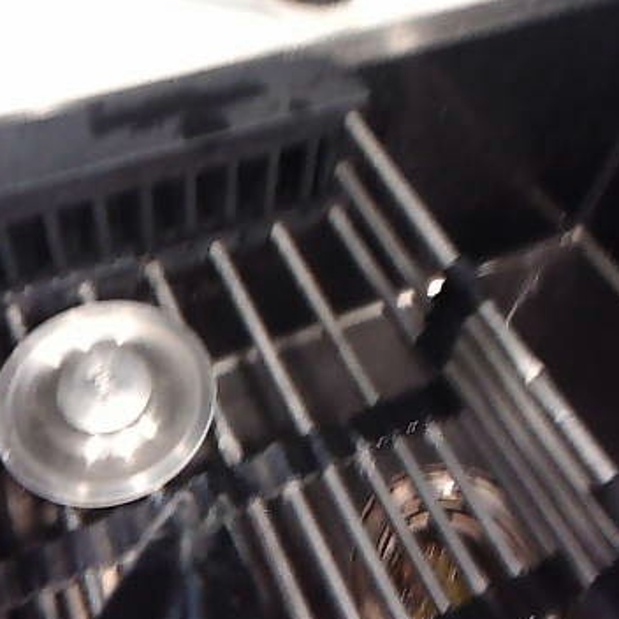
[INFO] left or right the round shiny metal disc: left
[INFO] axial distance tip to the round shiny metal disc: 7 in
